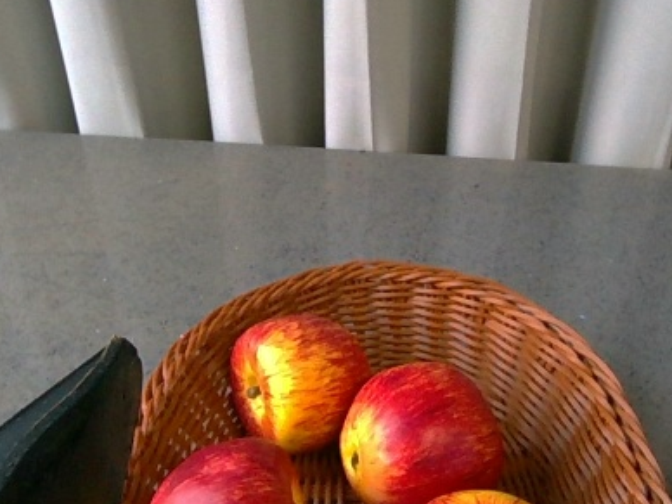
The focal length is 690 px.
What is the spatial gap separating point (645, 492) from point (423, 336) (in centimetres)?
16.2

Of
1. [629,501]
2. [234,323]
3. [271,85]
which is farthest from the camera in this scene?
[271,85]

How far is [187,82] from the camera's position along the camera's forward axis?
74.9 cm

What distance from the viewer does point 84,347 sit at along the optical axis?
0.473m

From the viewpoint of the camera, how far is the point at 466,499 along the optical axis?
0.265 meters

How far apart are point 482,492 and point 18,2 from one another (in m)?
0.676

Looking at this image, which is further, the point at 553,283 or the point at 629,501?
the point at 553,283

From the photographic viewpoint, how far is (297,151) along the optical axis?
711mm

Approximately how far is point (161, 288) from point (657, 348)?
0.354 metres

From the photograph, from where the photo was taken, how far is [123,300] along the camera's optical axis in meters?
0.515

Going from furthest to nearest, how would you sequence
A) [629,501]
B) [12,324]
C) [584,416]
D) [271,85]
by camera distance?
1. [271,85]
2. [12,324]
3. [584,416]
4. [629,501]

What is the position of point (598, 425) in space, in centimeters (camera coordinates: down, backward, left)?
(8.0, -32.0, -12.1)

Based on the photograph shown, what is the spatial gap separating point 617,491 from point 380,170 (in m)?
0.426

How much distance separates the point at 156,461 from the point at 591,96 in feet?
1.742

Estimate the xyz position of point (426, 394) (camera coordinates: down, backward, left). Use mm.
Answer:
(61, -299, -39)

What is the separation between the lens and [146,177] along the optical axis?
0.673m

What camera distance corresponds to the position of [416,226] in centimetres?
58.7

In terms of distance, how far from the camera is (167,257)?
0.560m

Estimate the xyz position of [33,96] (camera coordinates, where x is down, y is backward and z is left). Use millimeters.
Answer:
(-174, -764, 336)

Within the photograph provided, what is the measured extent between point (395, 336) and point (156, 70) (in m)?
0.446

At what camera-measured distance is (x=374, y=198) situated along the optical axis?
0.627m

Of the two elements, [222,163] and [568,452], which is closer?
[568,452]

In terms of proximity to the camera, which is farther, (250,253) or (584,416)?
(250,253)
